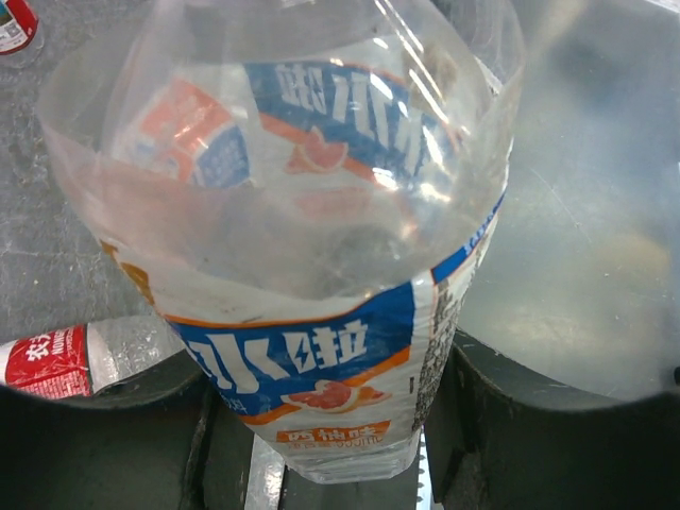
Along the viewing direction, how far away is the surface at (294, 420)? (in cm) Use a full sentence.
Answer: The camera is separated from the surface at (294, 420) by 6.4 cm.
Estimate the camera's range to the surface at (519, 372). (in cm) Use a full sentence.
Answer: Relative to the camera, the surface at (519, 372) sits at a depth of 8.6 cm.
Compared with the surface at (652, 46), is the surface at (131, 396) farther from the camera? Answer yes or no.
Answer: no
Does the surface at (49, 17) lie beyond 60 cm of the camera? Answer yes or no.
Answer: no
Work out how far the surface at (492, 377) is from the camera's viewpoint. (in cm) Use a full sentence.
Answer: The distance from the camera to the surface at (492, 377) is 8.2 cm.
